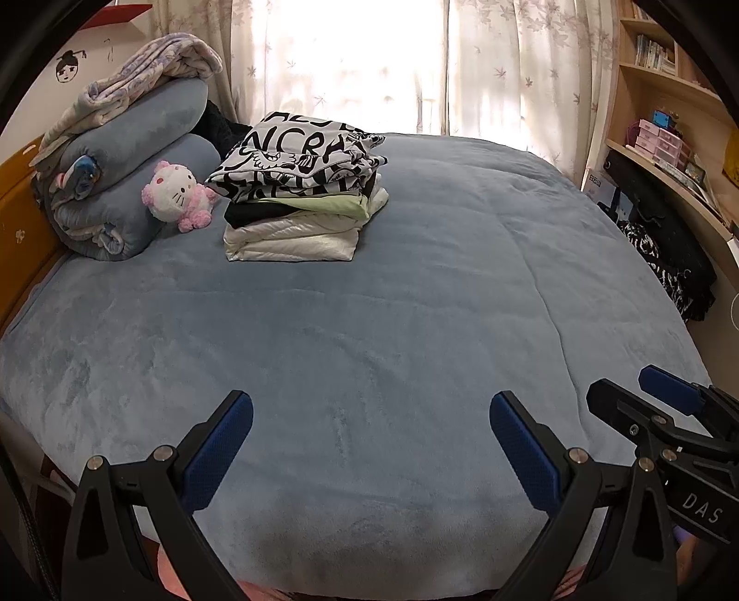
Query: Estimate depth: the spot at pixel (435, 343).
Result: 35.2 cm.
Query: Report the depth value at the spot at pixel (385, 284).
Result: 42.5 cm.
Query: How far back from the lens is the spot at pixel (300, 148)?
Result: 49.8 cm.
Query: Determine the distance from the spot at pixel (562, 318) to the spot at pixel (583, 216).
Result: 52.7 cm.
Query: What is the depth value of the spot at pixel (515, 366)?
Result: 31.1 cm.
